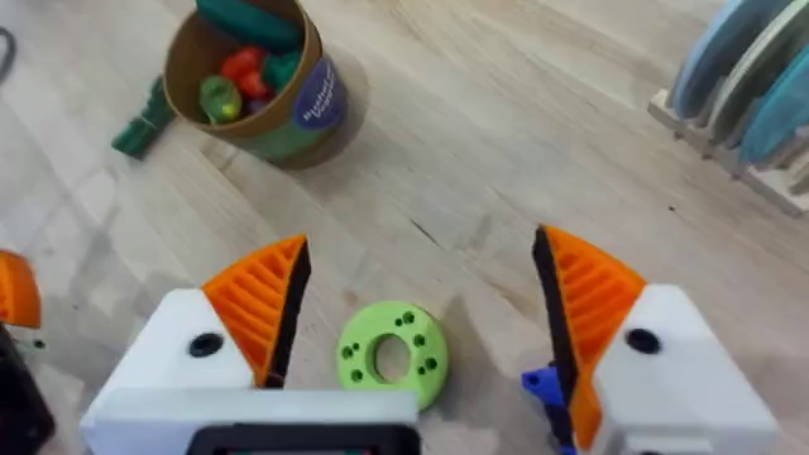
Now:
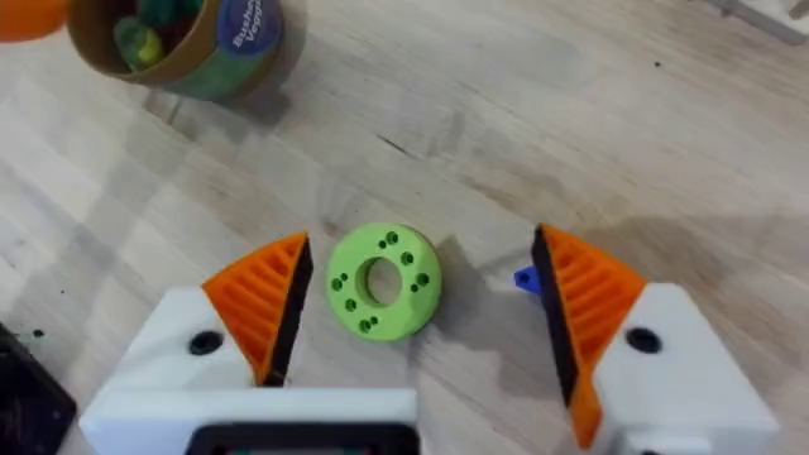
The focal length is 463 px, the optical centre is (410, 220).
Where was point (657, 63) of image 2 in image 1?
[671, 208]
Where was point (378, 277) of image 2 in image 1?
[388, 354]
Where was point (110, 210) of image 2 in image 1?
[144, 238]
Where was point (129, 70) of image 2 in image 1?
[208, 121]
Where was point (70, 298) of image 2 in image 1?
[80, 315]
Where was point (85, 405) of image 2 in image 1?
[63, 426]
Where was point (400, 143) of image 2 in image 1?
[430, 231]
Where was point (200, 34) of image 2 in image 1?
[280, 107]
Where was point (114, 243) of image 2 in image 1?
[139, 270]
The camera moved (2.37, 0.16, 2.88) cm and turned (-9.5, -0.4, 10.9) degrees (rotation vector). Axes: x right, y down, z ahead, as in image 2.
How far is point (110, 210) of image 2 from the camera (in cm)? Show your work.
Match in image 1: (144, 238)
Lens distortion: small
Corrected for the turn = (144, 238) rotated by (9.5, 0.4, -10.9) degrees = (150, 211)
Shift in x = 150 - 110 = 40 px
Pixels from centre = 150 - 410 = -260 px
Depth = (focal length × move right - pixels from centre × move ahead) / shift = (463 × 2.37 - (-260) × 2.88) / 40 = (1097.31 - (-748.8)) / 40 = 1846.11 / 40 = 46.2 cm
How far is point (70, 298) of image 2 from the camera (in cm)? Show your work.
Match in image 1: (80, 315)
Lens distortion: small
Corrected for the turn = (80, 315) rotated by (9.5, 0.4, -10.9) degrees = (111, 295)
Shift in x = 111 - 70 = 41 px
Pixels from centre = 111 - 410 = -299 px
Depth = (focal length × move right - pixels from centre × move ahead) / shift = (463 × 2.37 - (-299) × 2.88) / 41 = (1097.31 - (-861.12)) / 41 = 1958.43 / 41 = 47.8 cm
